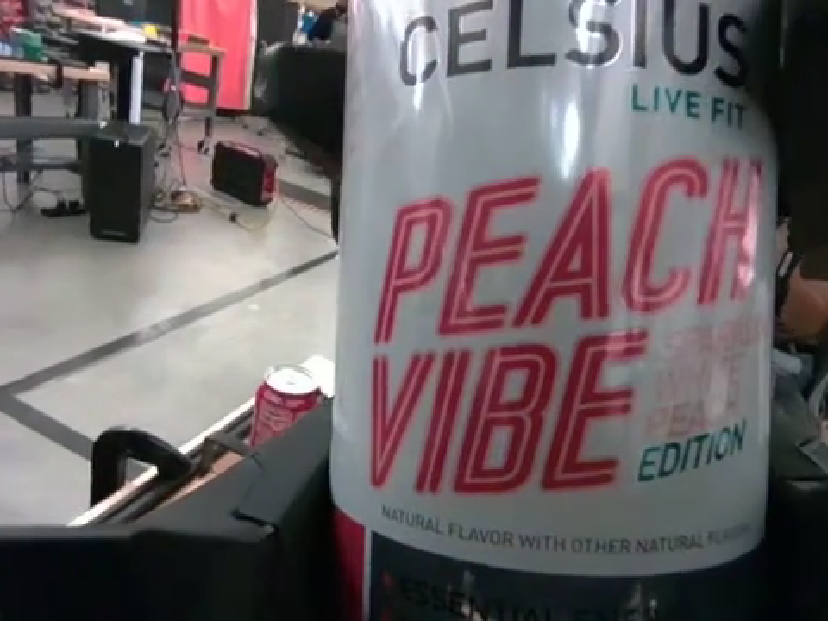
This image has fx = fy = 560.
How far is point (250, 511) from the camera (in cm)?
6.7
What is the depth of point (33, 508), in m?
1.453
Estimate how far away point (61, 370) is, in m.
2.001
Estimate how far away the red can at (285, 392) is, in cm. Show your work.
Physical size ≈ 7.4 cm
Edge pixels: (252, 420), (311, 372)
Size in pixels = sqrt((311 - 252)^2 + (420 - 372)^2) = 76 px
Distance = focal length * physical size / size in pixels = 560 * 7.4 / 76 = 54.5 cm
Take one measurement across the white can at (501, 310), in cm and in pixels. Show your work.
Physical size ≈ 5.5 cm
Edge pixels: (340, 310), (770, 310)
Size in pixels = 770 - 340 = 430 px
